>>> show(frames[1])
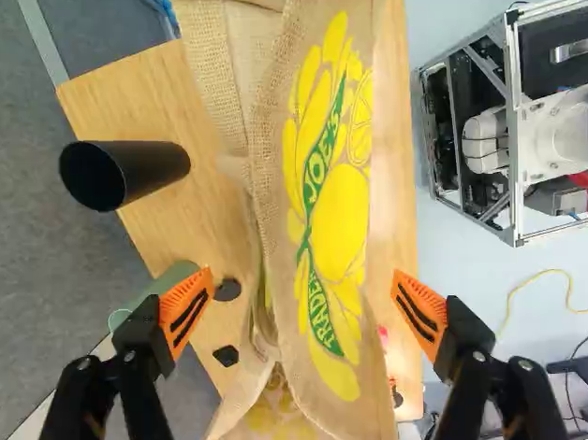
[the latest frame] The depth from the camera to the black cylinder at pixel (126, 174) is 28 centimeters.
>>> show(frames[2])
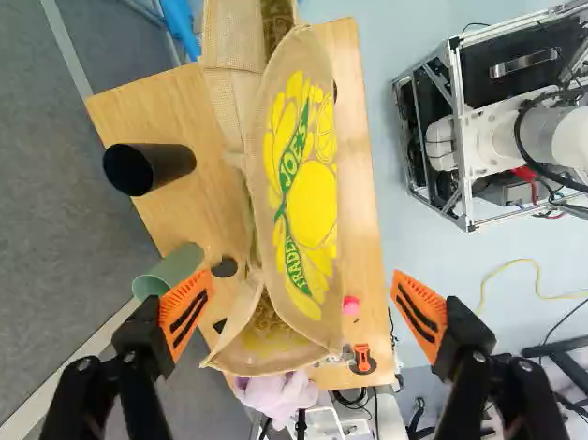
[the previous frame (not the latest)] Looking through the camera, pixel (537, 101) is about 44 centimeters away.
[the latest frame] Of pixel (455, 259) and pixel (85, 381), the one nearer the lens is pixel (85, 381).
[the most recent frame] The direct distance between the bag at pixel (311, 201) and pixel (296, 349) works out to 25 centimeters.
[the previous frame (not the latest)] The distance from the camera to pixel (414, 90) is 93 centimeters.
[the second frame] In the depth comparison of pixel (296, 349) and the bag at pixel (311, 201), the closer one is pixel (296, 349).
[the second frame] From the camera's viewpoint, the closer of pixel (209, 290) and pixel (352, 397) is pixel (209, 290).
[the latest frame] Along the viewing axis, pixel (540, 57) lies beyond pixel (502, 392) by 44 centimeters.
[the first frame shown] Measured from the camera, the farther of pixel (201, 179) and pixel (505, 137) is pixel (505, 137).
